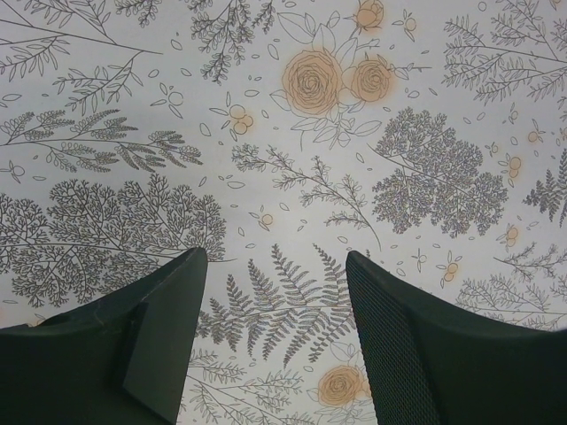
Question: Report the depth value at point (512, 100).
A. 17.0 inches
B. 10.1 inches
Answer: B.

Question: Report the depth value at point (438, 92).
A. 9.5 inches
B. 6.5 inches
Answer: A.

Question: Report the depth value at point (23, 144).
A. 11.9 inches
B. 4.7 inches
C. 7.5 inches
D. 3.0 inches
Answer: C.

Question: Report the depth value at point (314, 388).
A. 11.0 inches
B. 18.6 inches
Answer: A.

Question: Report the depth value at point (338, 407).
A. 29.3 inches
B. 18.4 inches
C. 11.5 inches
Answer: C.

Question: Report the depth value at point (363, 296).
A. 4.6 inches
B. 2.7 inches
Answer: A.

